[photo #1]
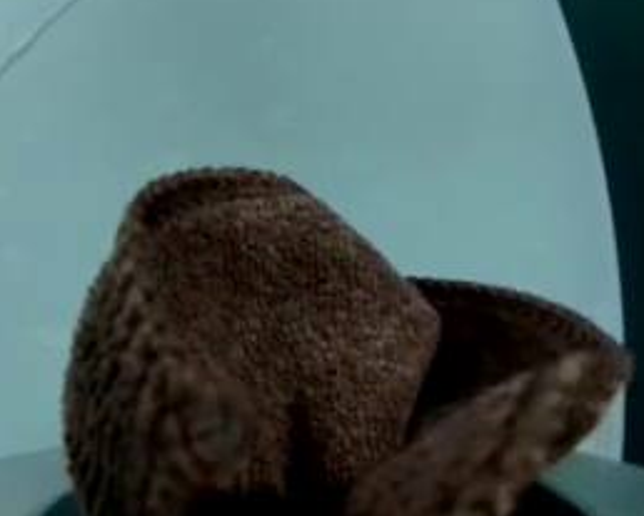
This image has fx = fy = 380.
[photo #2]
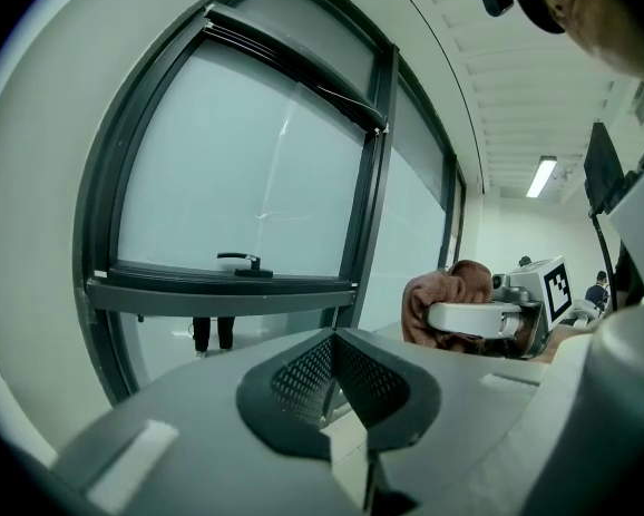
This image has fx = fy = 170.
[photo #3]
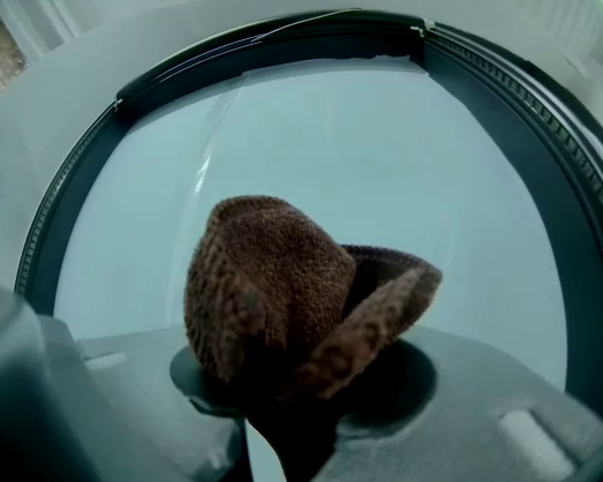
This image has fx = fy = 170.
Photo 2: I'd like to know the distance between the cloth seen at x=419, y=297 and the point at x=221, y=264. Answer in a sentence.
They're about 51 centimeters apart.
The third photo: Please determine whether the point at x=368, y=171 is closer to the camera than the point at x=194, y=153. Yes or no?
Yes
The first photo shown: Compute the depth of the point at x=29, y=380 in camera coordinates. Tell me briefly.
Looks like 12 centimeters.
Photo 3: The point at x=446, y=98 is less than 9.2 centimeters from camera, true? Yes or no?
No
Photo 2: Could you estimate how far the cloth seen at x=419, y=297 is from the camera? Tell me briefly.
About 14 centimeters.
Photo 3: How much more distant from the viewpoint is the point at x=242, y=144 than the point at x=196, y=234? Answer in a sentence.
The point at x=242, y=144 sits 4 centimeters further back.
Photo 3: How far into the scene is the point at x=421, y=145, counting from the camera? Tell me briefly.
Somewhere near 15 centimeters.
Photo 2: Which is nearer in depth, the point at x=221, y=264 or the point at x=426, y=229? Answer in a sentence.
The point at x=221, y=264 is the nearer one.
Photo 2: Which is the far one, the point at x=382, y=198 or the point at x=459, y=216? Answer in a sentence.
The point at x=459, y=216 is further.
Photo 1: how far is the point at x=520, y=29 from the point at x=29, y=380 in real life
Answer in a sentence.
My estimate is 23 centimeters.
